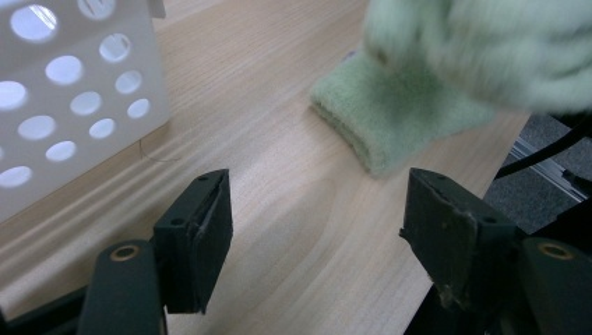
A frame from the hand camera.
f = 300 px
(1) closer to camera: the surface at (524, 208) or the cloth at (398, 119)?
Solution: The cloth at (398, 119)
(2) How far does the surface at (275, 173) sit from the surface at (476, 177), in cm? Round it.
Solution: 11 cm
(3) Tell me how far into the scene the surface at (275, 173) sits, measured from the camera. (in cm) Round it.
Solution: 14 cm
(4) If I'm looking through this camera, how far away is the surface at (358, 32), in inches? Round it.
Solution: 8 in
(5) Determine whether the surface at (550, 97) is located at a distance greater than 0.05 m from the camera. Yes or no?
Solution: Yes
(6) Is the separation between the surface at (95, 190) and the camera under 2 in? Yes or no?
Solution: No
